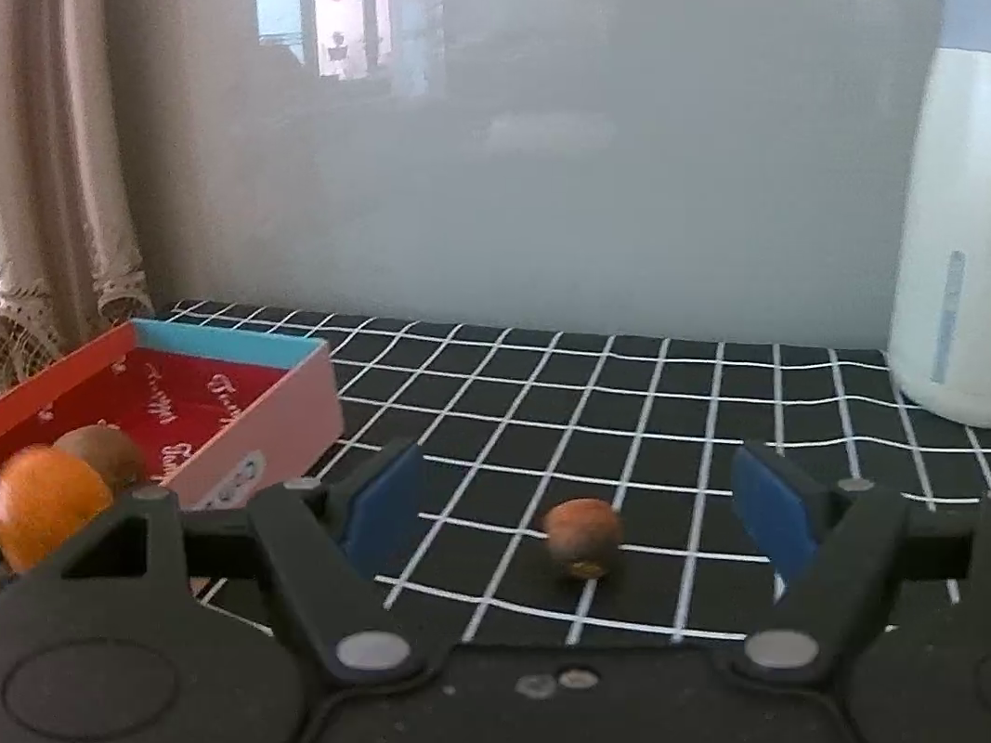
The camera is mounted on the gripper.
The side of the image the box seen at (189, 406) must move toward to reach the brown fruit seen at (582, 532) is the right.
The vertical direction in the picture that takes the box seen at (189, 406) to the brown fruit seen at (582, 532) is down.
Along the camera's depth axis, the box seen at (189, 406) relative to the brown fruit seen at (582, 532) is farther.
